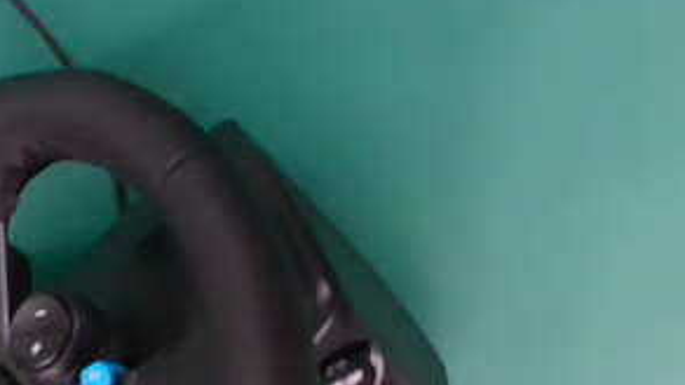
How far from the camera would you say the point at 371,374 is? roughly 405 millimetres
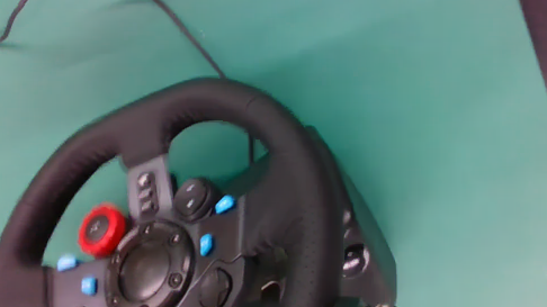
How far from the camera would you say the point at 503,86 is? roughly 456 millimetres
